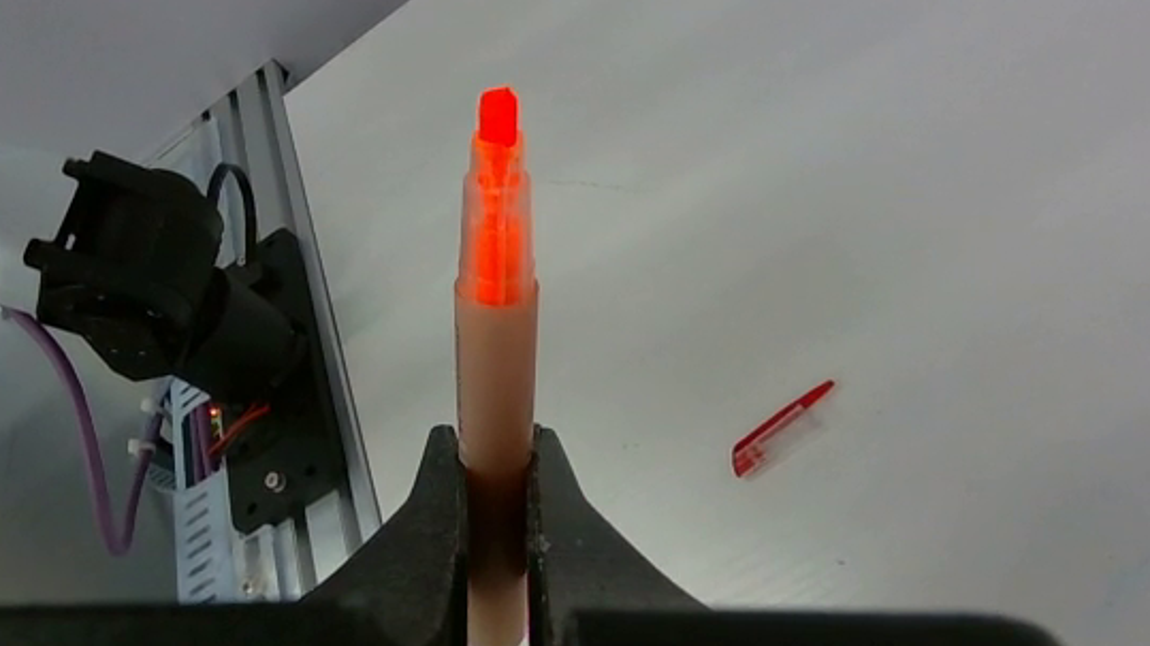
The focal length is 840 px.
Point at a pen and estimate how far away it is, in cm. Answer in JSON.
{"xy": [498, 280], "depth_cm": 10.3}
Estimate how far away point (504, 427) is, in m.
0.116
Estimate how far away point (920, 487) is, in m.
0.292
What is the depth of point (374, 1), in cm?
67.5
